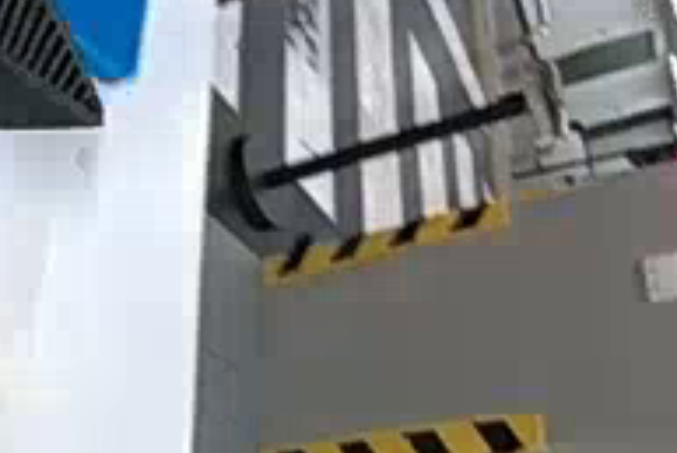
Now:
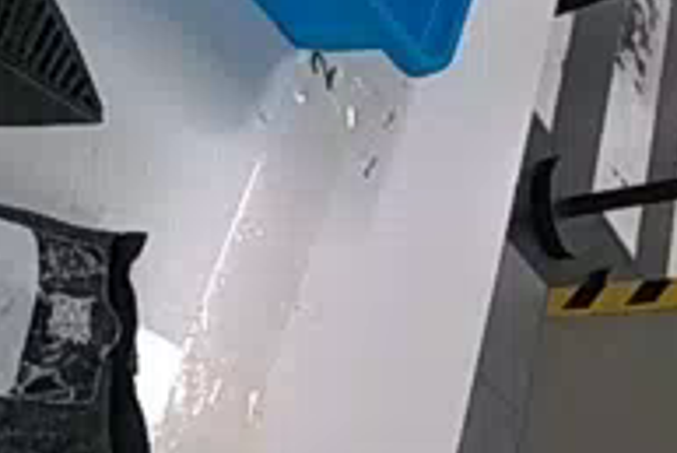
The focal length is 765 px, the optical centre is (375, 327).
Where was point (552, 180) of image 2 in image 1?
[245, 157]
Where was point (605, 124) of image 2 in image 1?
[286, 100]
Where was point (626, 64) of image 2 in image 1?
[297, 43]
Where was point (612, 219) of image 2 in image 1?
[307, 187]
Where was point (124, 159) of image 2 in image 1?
out of view
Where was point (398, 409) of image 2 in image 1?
[140, 346]
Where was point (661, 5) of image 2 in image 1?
out of view
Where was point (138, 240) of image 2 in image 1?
out of view
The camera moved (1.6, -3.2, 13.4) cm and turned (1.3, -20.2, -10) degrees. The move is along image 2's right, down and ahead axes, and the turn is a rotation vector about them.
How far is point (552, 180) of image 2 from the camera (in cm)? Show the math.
Match in image 1: (245, 157)
Lens distortion: small
With the camera's turn undone = (245, 157) rotated by (-1.3, 20.2, 10) degrees = (547, 177)
Parallax in x = 547 − 552 = -5 px, too small to triangulate
Estimated depth ≈ 224.1 cm
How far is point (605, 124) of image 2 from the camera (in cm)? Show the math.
Match in image 1: (286, 100)
Lens distortion: small
With the camera's turn undone = (286, 100) rotated by (-1.3, 20.2, 10) degrees = (599, 124)
Parallax in x = 599 − 605 = -6 px, too small to triangulate
Estimated depth ≈ 267.3 cm
